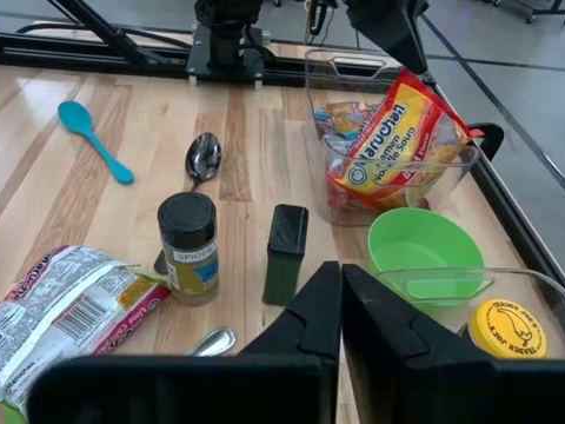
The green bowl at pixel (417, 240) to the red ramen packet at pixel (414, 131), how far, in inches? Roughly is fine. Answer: 5 inches
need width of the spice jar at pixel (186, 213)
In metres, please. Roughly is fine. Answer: 0.04 metres
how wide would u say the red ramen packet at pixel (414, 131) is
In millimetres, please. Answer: 93 millimetres
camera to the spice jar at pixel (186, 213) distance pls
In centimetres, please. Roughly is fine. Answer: 29 centimetres
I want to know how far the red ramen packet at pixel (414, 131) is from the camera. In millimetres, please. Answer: 387 millimetres
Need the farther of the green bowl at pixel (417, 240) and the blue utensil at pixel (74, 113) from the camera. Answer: the blue utensil
